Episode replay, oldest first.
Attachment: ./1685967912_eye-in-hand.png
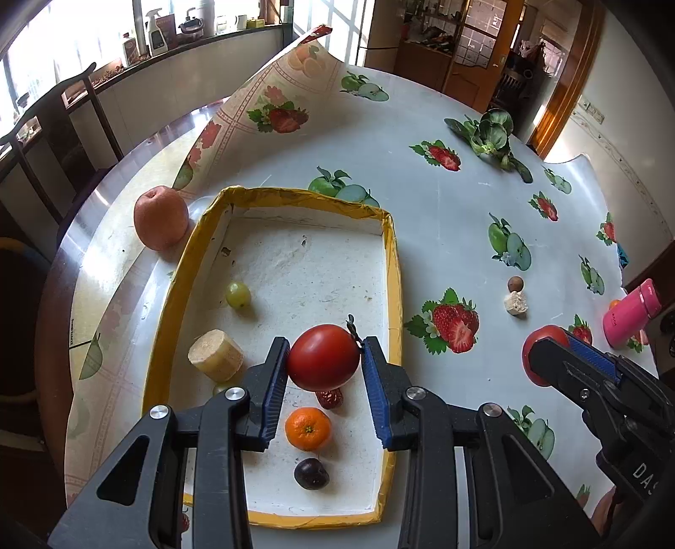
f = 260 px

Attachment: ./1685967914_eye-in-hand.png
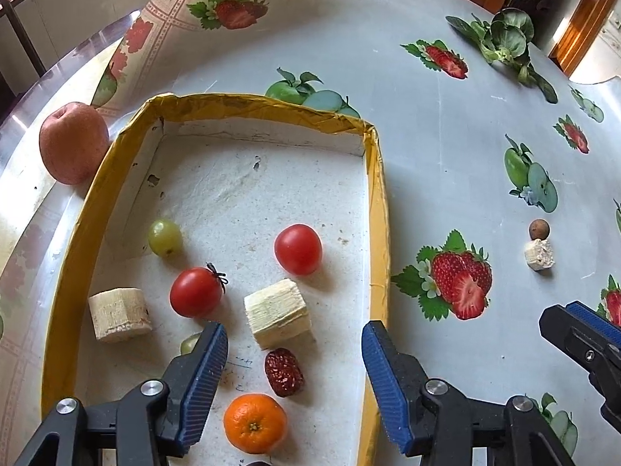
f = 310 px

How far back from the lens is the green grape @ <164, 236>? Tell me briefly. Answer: Estimated at 0.191 meters.
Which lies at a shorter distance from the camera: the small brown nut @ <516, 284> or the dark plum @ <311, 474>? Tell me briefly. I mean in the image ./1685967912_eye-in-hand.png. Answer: The dark plum is nearer.
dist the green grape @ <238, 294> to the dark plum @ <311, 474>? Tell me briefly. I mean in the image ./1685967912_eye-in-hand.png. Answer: Around 0.163 meters.
